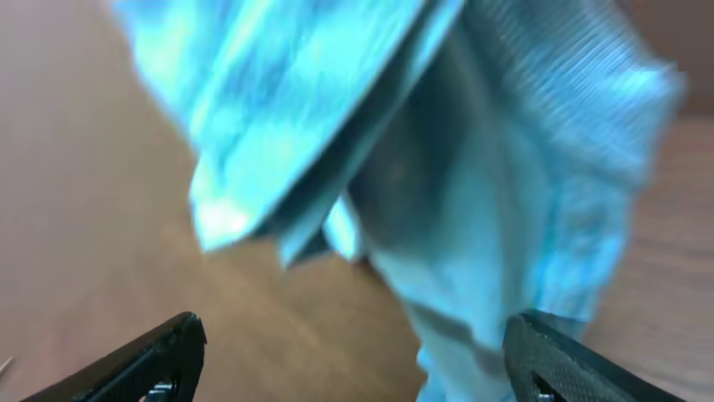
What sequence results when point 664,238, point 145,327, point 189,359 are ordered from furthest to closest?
point 145,327
point 664,238
point 189,359

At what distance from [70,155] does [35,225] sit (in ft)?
0.448

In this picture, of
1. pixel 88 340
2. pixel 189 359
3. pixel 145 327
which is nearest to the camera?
pixel 189 359

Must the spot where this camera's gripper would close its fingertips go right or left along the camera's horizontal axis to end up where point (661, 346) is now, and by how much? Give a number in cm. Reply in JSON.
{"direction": "right", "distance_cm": 20.3}

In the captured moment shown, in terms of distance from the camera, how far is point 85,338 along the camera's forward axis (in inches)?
23.08

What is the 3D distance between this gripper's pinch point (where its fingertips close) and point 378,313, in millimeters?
276

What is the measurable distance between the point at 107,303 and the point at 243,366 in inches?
15.81

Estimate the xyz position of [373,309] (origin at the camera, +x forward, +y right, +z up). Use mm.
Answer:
(363, 19, -111)

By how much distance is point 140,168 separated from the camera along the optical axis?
718 mm

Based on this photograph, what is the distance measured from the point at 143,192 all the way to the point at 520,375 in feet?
2.625

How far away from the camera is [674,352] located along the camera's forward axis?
232 mm

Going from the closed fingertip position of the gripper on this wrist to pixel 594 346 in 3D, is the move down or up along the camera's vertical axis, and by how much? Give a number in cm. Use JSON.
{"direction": "down", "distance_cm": 7.0}

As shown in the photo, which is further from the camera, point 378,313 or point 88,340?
point 88,340

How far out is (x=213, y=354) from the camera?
423 mm

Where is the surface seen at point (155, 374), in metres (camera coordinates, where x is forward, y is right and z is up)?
(0.073, -0.040, -0.036)

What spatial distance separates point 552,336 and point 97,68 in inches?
31.38

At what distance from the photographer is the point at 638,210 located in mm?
307

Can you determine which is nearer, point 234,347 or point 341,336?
point 341,336

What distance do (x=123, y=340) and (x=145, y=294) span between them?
0.082 meters

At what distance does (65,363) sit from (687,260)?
79.0 centimetres

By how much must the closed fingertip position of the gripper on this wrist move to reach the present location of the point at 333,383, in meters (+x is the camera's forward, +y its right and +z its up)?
(0.233, -0.019, -0.133)

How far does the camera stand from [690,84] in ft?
1.105

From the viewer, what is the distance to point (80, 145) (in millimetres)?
651

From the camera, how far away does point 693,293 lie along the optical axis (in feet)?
0.816

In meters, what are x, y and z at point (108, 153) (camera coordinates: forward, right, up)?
(0.680, -0.465, 0.087)

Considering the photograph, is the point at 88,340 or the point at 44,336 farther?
the point at 44,336

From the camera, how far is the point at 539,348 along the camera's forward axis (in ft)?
0.256
